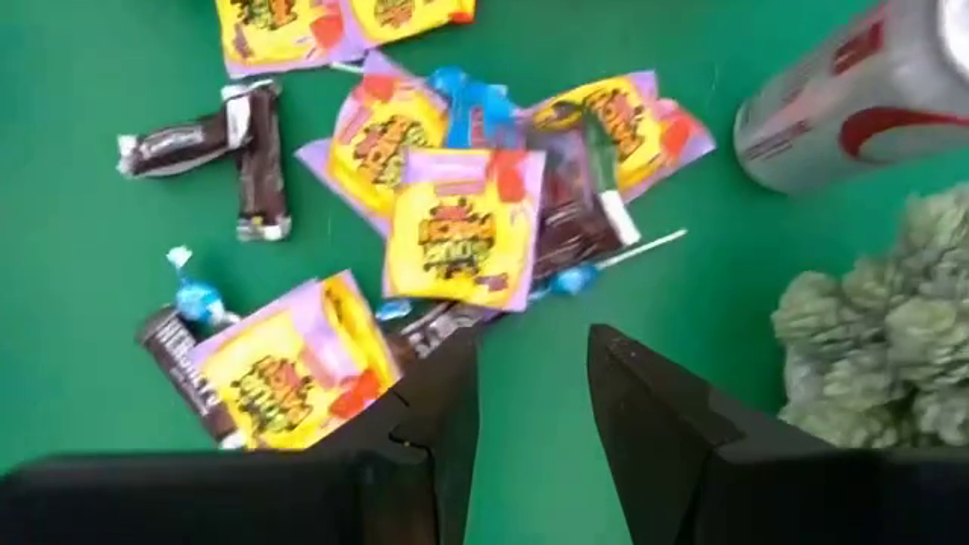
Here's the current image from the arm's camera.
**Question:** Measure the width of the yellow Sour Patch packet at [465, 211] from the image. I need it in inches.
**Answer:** Maybe 2.8 inches.

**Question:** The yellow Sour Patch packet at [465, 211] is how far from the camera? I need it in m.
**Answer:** It's 0.246 meters away.

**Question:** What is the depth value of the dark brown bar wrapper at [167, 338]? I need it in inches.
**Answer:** Approximately 10.4 inches.

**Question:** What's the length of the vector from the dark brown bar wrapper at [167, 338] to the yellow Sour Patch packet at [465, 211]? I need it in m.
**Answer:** About 0.175 meters, straight-line.

